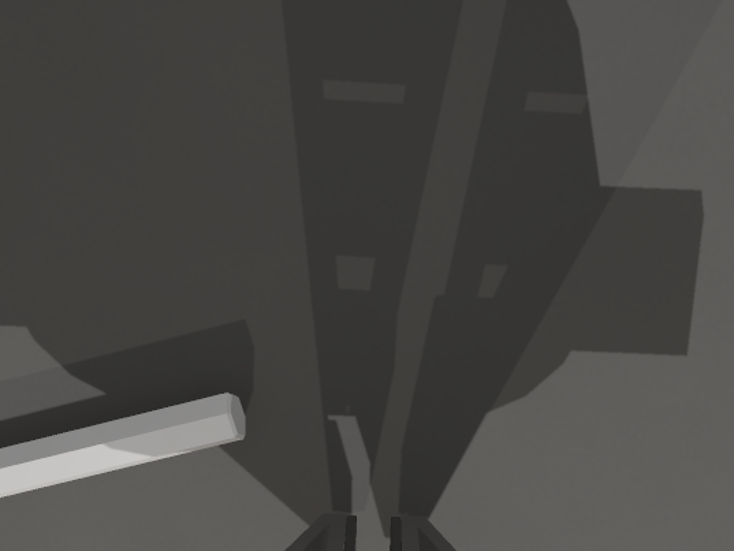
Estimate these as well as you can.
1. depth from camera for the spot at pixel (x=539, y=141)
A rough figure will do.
It's 0.11 metres away.
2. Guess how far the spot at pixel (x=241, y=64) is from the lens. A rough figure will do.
Roughly 0.11 metres.
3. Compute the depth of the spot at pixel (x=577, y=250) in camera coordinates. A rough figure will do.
About 0.11 metres.
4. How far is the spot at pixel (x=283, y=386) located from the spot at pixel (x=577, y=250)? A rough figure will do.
About 0.05 metres apart.
